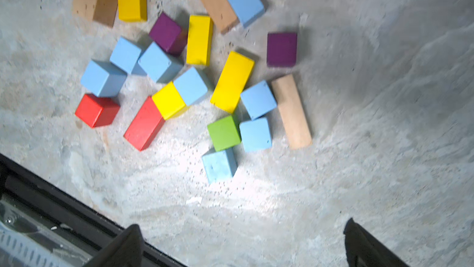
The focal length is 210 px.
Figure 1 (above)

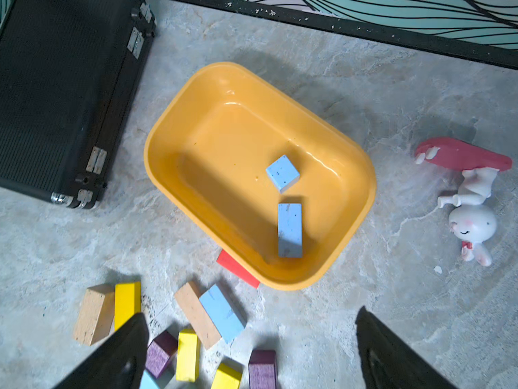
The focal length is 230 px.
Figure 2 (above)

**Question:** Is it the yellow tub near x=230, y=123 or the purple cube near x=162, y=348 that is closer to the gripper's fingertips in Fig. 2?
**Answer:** the purple cube

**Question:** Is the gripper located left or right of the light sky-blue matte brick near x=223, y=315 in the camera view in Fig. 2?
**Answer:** right

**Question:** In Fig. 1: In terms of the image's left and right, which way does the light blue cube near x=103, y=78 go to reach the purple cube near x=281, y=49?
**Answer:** right

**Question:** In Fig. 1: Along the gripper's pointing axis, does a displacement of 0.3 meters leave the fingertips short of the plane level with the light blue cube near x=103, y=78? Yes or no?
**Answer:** no

